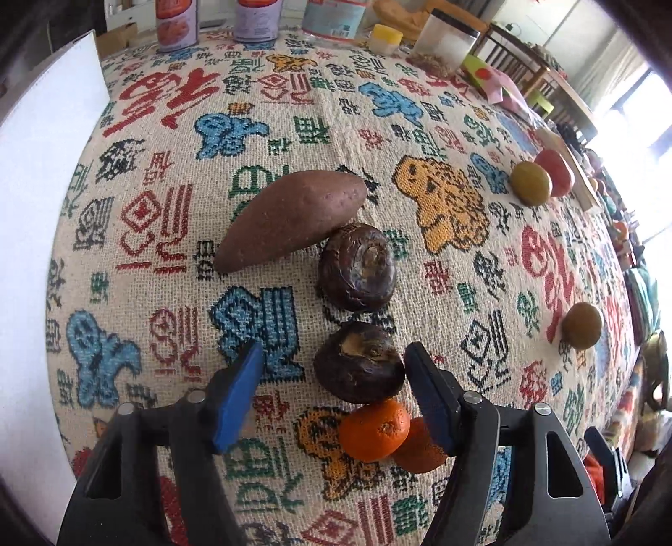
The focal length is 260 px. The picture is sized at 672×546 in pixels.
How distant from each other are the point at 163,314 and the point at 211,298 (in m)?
0.03

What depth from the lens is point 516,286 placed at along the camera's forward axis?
0.590 ft

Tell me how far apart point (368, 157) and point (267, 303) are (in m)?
0.13

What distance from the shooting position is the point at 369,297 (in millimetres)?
126

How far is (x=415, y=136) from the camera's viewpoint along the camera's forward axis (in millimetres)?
210

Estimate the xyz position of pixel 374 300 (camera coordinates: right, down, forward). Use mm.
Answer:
(20, 11, 127)

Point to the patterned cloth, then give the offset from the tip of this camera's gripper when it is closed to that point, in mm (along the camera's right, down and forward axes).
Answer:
[177, 139], offset (-119, -141, 21)

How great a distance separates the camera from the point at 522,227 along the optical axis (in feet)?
0.69

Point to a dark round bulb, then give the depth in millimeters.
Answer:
(357,363), 104 millimeters

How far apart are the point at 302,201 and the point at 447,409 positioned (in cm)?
10.4

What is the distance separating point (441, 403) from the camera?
0.07m

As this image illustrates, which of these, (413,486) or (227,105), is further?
(227,105)

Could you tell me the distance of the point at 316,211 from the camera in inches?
4.67

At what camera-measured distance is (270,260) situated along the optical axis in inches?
5.04

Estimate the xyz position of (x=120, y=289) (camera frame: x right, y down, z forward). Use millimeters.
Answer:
(-121, 6, 112)

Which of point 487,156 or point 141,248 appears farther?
point 487,156

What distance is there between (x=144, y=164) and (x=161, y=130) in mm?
39

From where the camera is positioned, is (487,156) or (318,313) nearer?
(318,313)

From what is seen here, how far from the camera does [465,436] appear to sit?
0.06 metres

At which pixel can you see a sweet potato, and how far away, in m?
(290, 219), 0.117 m
